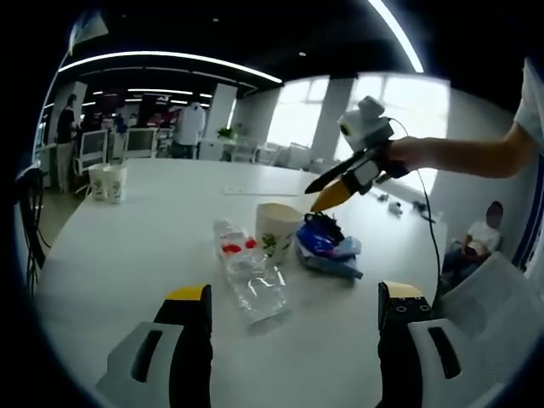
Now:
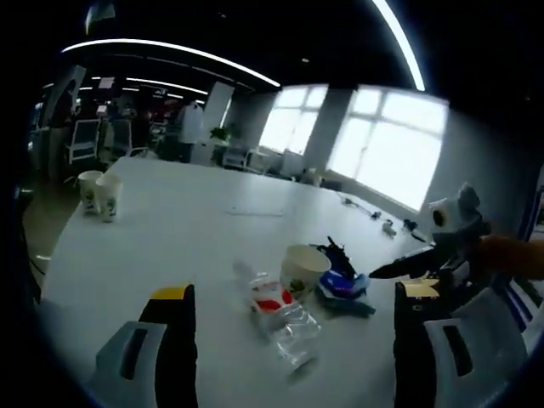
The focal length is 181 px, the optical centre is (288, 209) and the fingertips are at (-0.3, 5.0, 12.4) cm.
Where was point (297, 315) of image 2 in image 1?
[261, 264]
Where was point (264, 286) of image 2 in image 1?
[231, 235]
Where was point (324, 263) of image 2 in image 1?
[293, 214]
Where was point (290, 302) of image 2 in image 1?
[252, 247]
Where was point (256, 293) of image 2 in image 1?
[222, 241]
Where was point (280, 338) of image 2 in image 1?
[243, 289]
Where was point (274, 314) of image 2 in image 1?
[239, 263]
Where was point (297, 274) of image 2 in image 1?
[267, 227]
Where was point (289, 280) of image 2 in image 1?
[261, 234]
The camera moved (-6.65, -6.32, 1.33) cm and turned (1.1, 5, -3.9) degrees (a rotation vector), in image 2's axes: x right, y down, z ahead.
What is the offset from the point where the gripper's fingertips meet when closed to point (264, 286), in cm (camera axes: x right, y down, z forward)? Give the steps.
In image 1: (231, 235)
Lens distortion: small
Corrected for the turn = (231, 235) rotated by (-1.1, -5, 3.9) degrees = (211, 235)
Disparity in x = 211 - 264 = -53 px
Pixels from centre = 211 - 288 = -77 px
Depth = (focal length * move right - pixels from centre * move ahead) / disparity = (181 * (-6.65) - (-77) * 1.33) / (-53) = (-1203.65 - (-102.41)) / (-53) = -1101.24 / (-53) = 20.8 cm
Right of the camera: about -3.0 cm
Down from the camera: about 9.6 cm
From the fingertips = (right, down, depth) - fingertips = (-3.0, 9.6, 20.8) - (-0.3, 5.0, 12.4) = (-2.7, 4.6, 8.4) cm
Between the fingers? no
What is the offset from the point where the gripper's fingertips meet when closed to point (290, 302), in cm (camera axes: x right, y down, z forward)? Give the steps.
In image 1: (252, 247)
Lens distortion: small
Corrected for the turn = (252, 247) rotated by (-1.1, -5, 3.9) degrees = (232, 248)
Disparity in x = 232 - 290 = -58 px
Pixels from centre = 232 - 288 = -56 px
Depth = (focal length * move right - pixels from centre * move ahead) / disparity = (181 * (-6.65) - (-56) * 1.33) / (-58) = (-1203.65 - (-74.48)) / (-58) = -1129.17 / (-58) = 19.5 cm
Right of the camera: about 0.2 cm
Down from the camera: about 11.0 cm
From the fingertips = (right, down, depth) - fingertips = (0.2, 11.0, 19.5) - (-0.3, 5.0, 12.4) = (0.5, 6.0, 7.1) cm
Between the fingers? no
